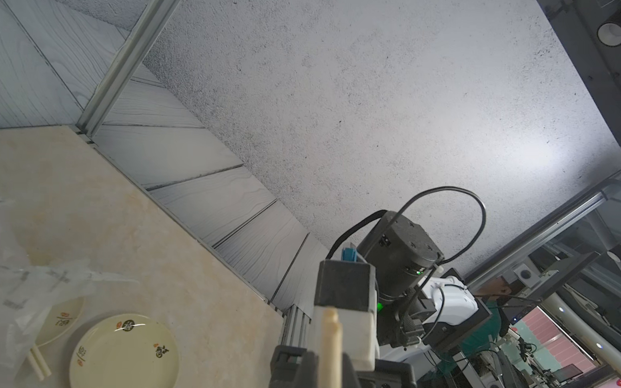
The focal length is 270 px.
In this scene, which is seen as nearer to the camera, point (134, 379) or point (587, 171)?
point (134, 379)

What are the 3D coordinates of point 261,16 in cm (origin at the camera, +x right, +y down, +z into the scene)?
(-10.8, -36.8, 61.5)

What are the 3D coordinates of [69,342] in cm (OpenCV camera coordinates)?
(-34.0, 19.6, 37.7)

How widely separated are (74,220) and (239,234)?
0.365 meters

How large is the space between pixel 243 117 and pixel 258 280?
0.450 metres

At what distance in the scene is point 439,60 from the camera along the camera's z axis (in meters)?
0.610

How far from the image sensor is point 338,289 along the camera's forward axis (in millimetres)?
129

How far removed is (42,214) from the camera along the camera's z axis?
471 millimetres

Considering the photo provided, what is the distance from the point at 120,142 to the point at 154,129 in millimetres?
102

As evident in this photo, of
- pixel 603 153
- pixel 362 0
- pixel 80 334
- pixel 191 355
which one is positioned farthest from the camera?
pixel 603 153

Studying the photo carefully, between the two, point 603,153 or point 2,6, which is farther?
point 603,153

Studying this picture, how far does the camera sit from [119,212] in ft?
1.933

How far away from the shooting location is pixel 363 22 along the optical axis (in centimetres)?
60.2

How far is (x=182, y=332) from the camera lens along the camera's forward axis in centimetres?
51.3

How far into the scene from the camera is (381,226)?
8.49 inches

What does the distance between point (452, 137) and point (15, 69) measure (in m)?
0.861

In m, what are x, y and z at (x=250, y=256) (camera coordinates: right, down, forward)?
(-0.178, 0.177, 0.798)

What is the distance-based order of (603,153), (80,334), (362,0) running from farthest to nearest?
(603,153) > (362,0) > (80,334)

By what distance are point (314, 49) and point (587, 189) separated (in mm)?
753

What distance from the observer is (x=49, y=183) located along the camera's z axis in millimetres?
519

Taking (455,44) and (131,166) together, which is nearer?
(455,44)

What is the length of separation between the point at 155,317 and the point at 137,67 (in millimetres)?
519

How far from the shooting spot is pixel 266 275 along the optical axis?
32.06 inches
